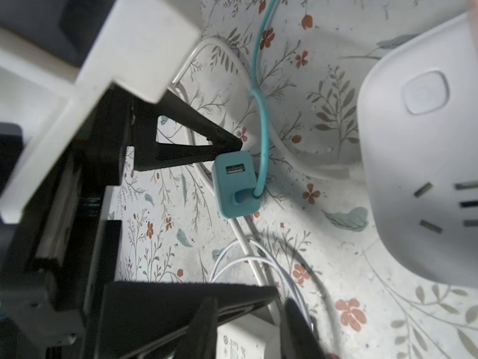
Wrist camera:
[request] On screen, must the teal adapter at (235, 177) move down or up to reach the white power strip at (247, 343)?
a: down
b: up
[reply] a
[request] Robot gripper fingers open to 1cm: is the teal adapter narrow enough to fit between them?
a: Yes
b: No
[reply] b
